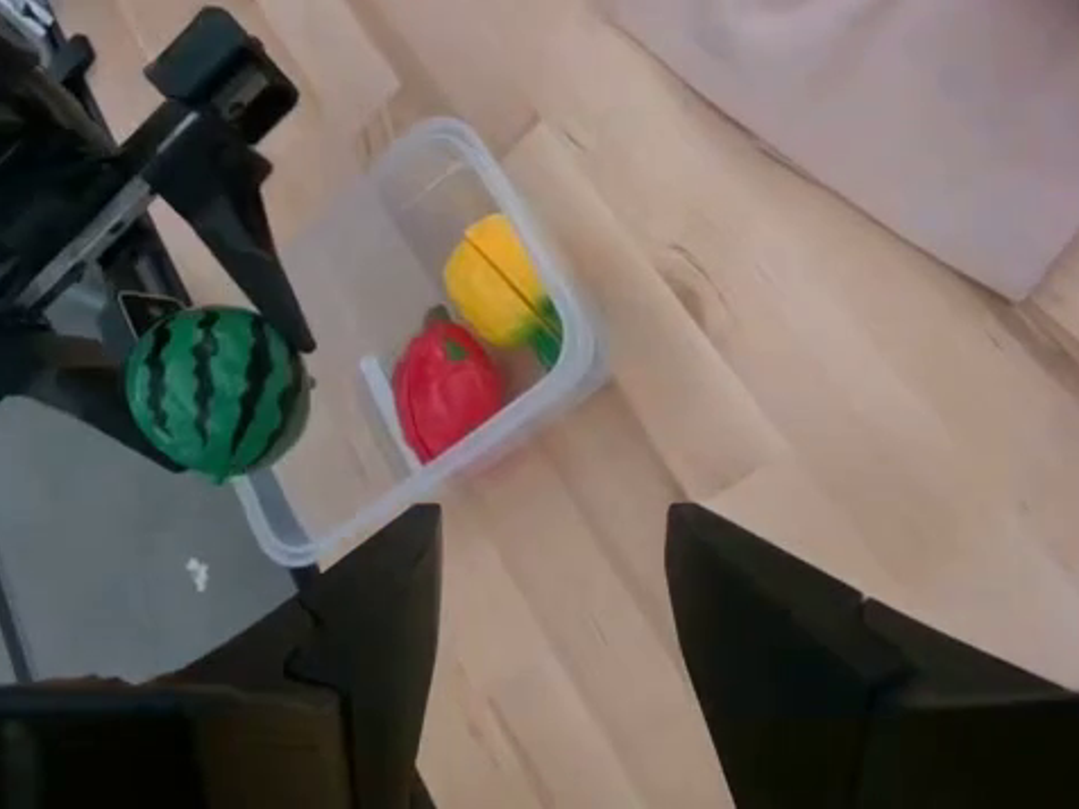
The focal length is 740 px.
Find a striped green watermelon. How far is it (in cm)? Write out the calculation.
Pixel: (216, 379)
Endpoints: (154, 326), (280, 452)
Apparent size = √((280 − 154)² + (452 − 326)²) = 178 px
Actual size ≈ 5.8 cm
Depth = focal length × actual size ÷ apparent size = 740 × 5.8 ÷ 178 = 24.1 cm
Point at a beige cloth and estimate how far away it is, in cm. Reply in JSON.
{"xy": [941, 98], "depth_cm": 26.7}
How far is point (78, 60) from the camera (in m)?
0.534
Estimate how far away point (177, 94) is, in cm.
23.0
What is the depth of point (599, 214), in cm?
33.6
